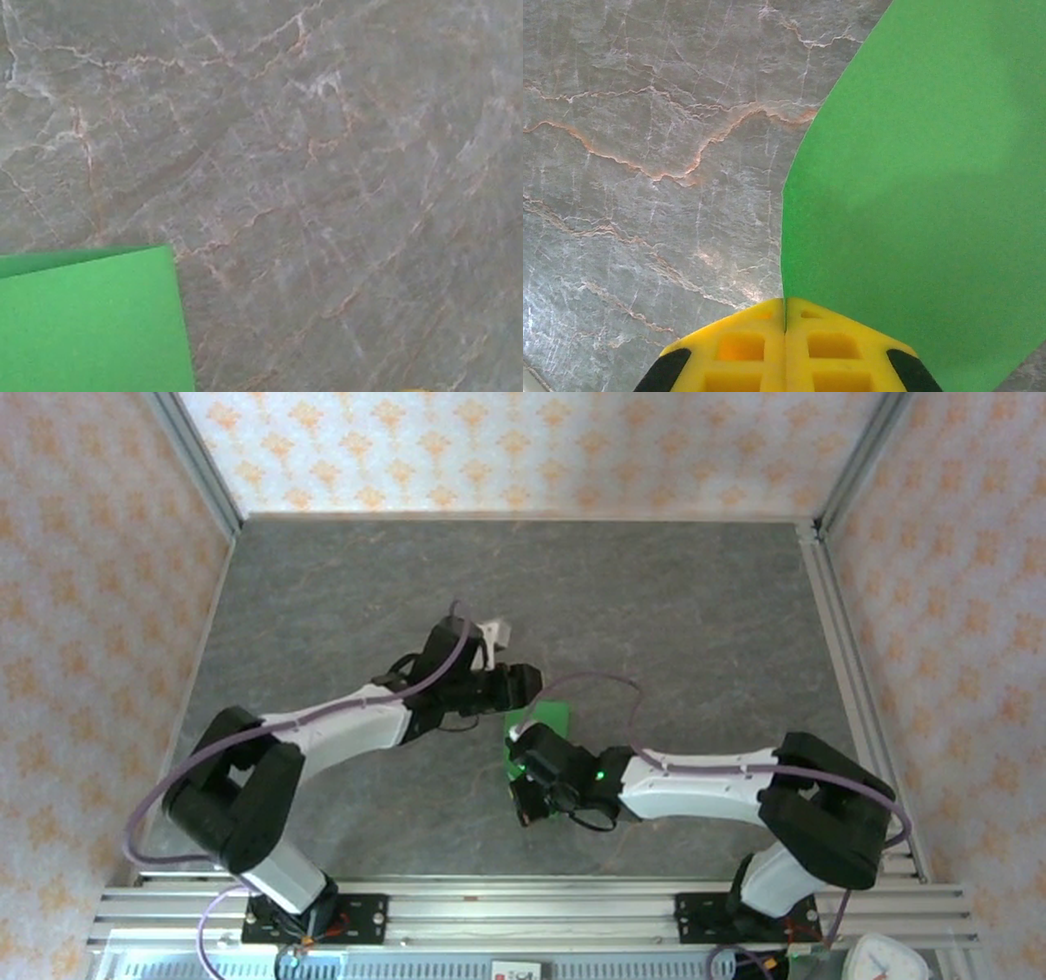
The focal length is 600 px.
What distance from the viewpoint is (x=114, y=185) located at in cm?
19.6

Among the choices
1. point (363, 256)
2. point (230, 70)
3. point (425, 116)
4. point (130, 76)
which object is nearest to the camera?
point (130, 76)

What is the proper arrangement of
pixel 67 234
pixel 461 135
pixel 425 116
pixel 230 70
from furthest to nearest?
1. pixel 461 135
2. pixel 425 116
3. pixel 230 70
4. pixel 67 234

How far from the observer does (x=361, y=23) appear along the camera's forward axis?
305mm

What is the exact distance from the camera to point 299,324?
0.247m

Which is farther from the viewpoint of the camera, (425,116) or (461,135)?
(461,135)

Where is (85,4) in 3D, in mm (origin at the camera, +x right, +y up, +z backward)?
(-58, 64, -197)

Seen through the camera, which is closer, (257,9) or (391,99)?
(257,9)

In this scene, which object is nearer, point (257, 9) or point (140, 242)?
point (140, 242)

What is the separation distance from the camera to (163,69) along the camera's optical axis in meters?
0.216

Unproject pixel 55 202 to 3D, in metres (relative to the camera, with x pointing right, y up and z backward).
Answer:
(-0.063, -0.002, -0.181)

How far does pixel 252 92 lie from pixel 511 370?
24.8cm

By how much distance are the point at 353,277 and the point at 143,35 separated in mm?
141

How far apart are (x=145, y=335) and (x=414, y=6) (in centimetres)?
25.2

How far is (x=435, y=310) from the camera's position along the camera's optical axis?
0.318m

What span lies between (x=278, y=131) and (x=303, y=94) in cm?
2.5

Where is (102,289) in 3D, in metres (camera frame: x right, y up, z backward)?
(-0.048, -0.028, -0.177)

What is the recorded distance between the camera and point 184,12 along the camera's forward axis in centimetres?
22.7

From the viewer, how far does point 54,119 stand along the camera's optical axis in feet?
0.605

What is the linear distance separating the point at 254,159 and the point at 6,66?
10.1cm

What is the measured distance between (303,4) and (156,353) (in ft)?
0.563

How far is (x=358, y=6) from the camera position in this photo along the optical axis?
0.305 metres

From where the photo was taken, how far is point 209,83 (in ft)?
0.754
